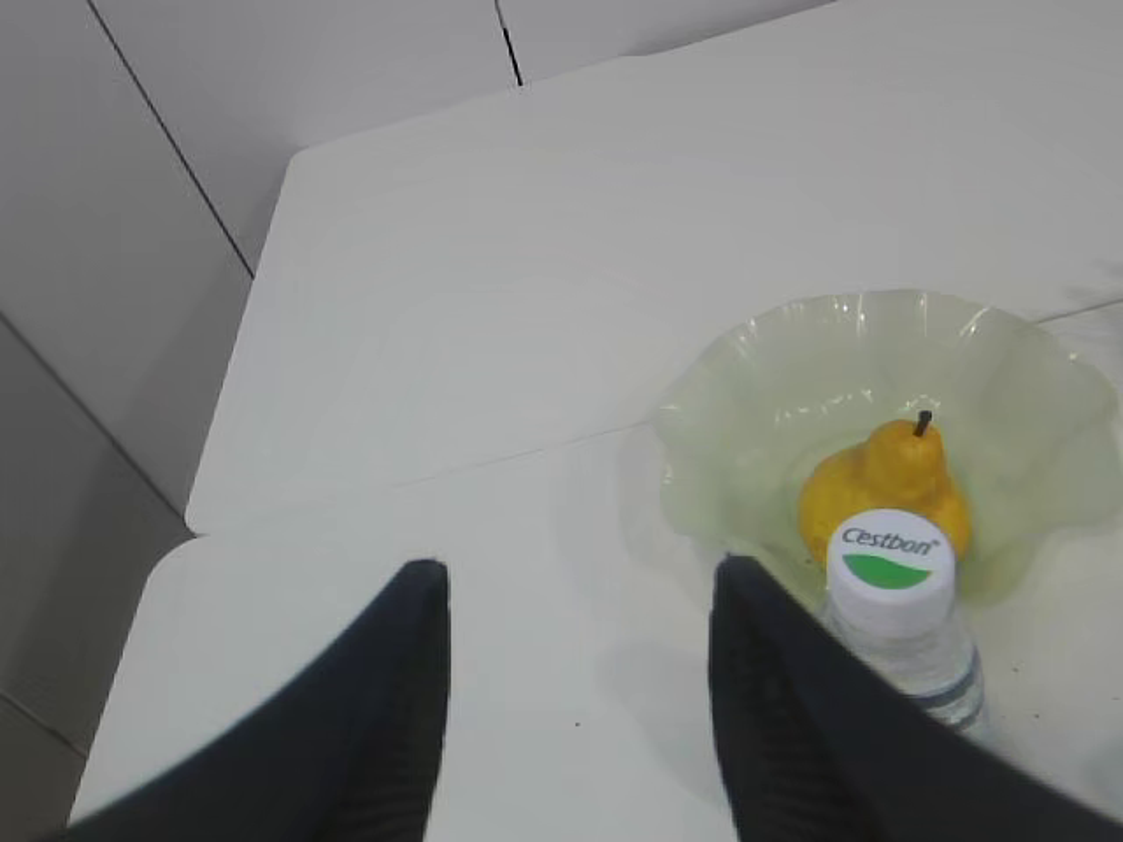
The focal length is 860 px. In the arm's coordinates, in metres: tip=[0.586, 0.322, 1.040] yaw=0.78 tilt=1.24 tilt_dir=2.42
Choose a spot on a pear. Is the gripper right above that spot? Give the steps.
Pear: at (879, 485)
Where the gripper would land: below the picture
Error right in the picture ≈ 0.097 m
Error up in the picture ≈ 0.192 m
Picture right, in the arm's axes = (cos(yaw), sin(yaw)) = (cos(0.78), sin(0.78)) = (0.711, 0.703)
Picture up, in the arm's axes = (-sin(yaw), cos(yaw)) = (-0.703, 0.711)
Move = error right × picture right + error up × picture up = 0.097 × (0.711, 0.703) + 0.192 × (-0.703, 0.711) = (-0.066, 0.205) m
Target = tip + move = (0.586, 0.322) + (-0.066, 0.205) = (0.520, 0.527) m
Distance to move = √((-0.066)² + 0.205²) = 0.215 m
Lined up (within 0.02 m)? 0.215 ≥ 0.02, so no
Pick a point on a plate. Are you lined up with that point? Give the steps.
Plate: at (737, 421)
Where the gripper would land: below the picture
Error right in the picture ≈ 0.047 m
Error up in the picture ≈ 0.290 m
Picture right, in the arm's axes = (cos(yaw), sin(yaw)) = (cos(0.78), sin(0.78)) = (0.711, 0.703)
Picture up, in the arm's axes = (-sin(yaw), cos(yaw)) = (-0.703, 0.711)
Move = error right × picture right + error up × picture up = 0.047 × (0.711, 0.703) + 0.290 × (-0.703, 0.711) = (-0.170, 0.239) m
Target = tip + move = (0.586, 0.322) + (-0.170, 0.239) = (0.416, 0.561) m
Distance to move = √((-0.170)² + 0.239²) = 0.293 m
Lined up (within 0.02 m)? 0.293 ≥ 0.02, so no
